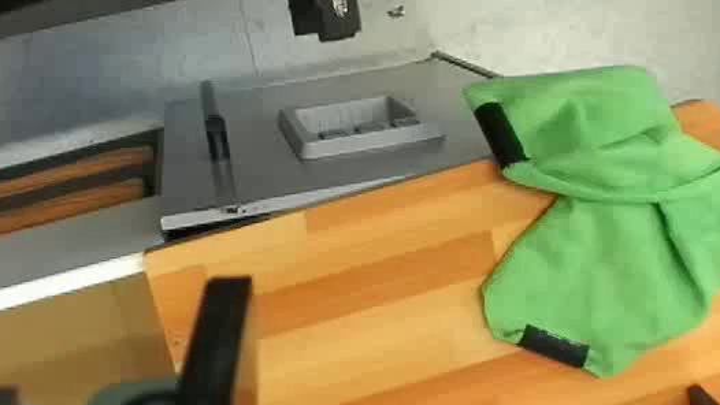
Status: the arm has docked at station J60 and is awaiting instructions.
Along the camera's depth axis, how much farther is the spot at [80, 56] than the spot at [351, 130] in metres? roughly 0.350m
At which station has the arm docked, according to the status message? The arm has docked at station J60.
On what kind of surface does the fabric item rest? A striped wooden surface
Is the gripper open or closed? The gripper appears to be open.
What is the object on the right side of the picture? It is a green cloth with black patches.
